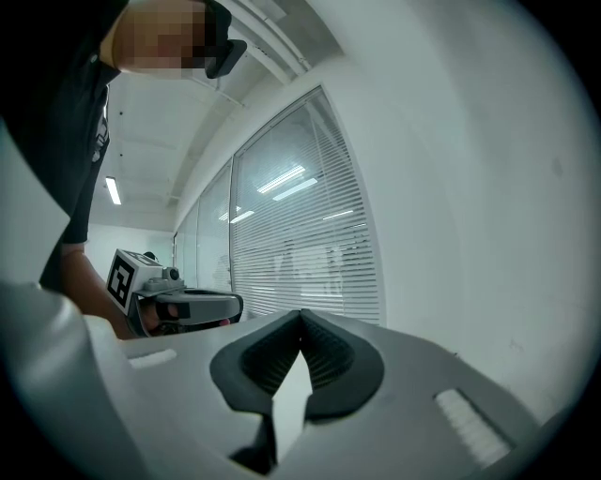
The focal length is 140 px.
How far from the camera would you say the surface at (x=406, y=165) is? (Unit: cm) 47.5 cm.
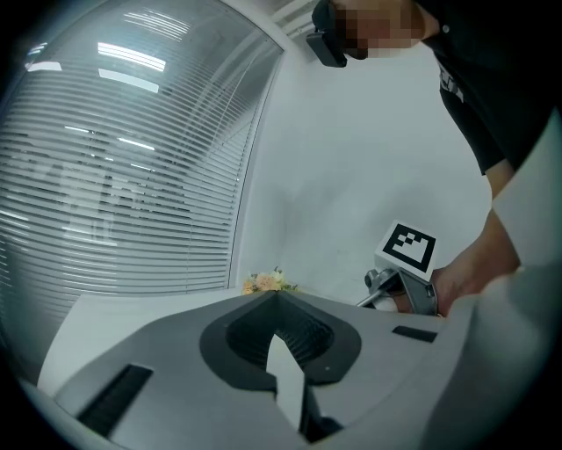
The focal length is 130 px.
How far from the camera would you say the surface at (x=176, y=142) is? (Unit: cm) 32.1 cm.
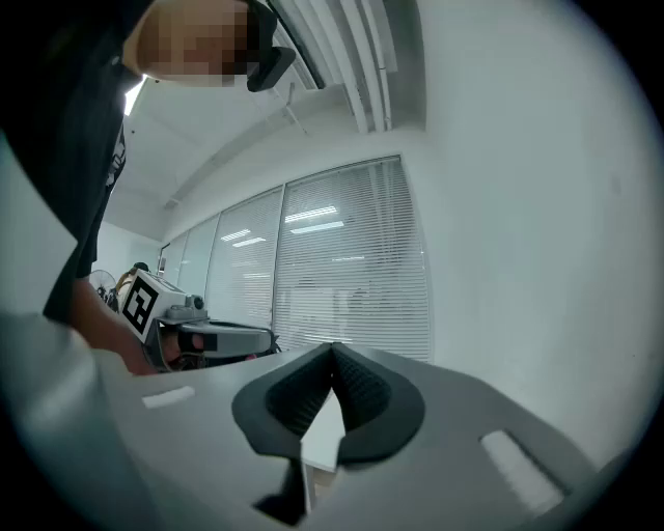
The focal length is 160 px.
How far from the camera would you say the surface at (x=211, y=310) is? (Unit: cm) 158.1 cm.
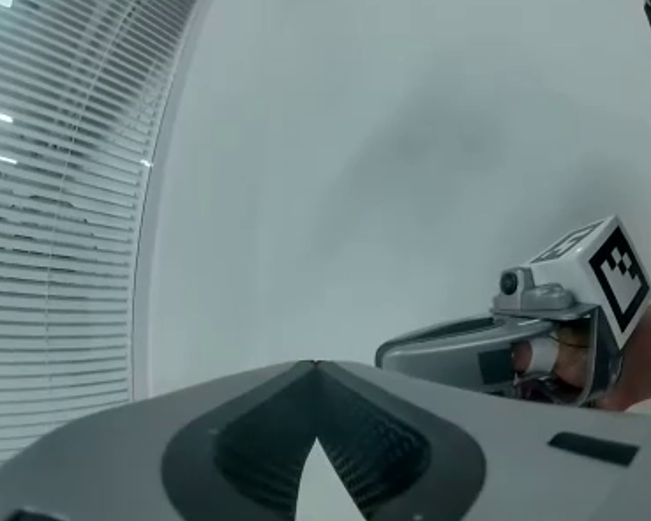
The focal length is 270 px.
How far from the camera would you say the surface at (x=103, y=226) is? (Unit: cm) 41.2 cm.
